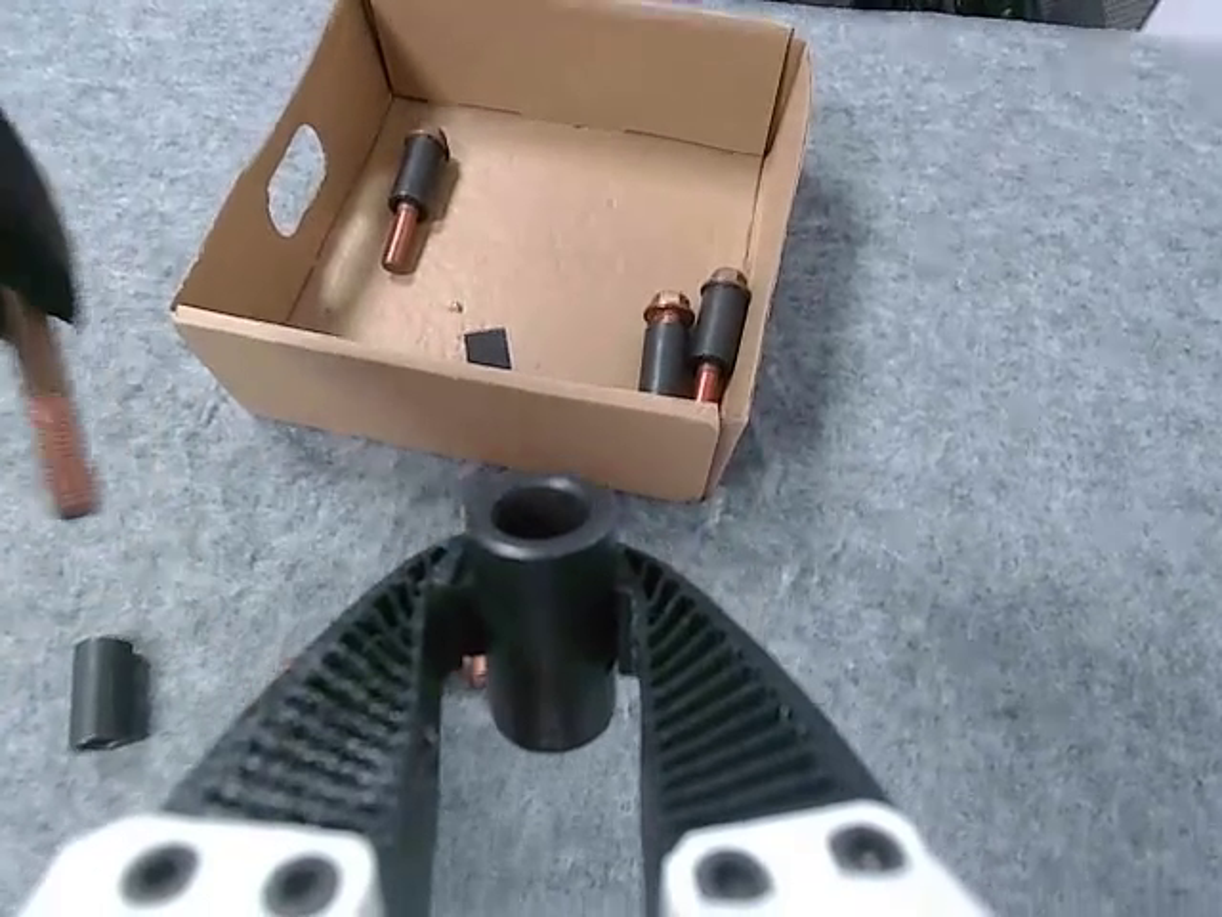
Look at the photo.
Judging from the image, the loose sleeve located at (109, 692) is about 36 mm long.
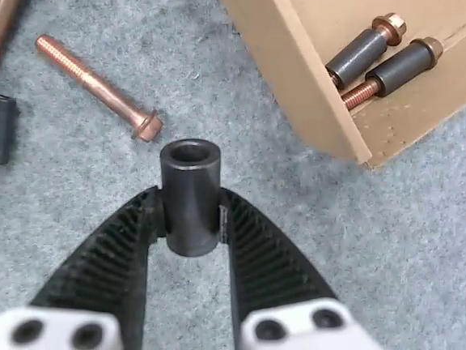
Judging from the image, the dark cylindrical metal sleeve is about 42 mm long.
